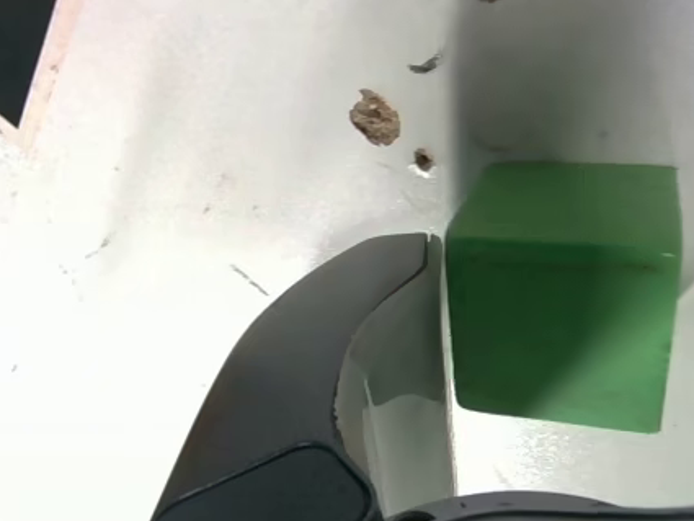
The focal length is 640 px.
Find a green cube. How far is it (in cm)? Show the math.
Pixel: (564, 293)
Edges: (448, 293), (676, 300)
Size in the image = √((676 - 448)² + (300 - 293)²) = 228 px
Real size ≈ 3.7 cm
Distance from the camera = focal length · real size / size in the image = 640 · 3.7 / 228 = 10.4 cm
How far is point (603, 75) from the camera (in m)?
0.125
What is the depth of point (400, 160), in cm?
14.7
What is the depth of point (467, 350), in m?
0.114
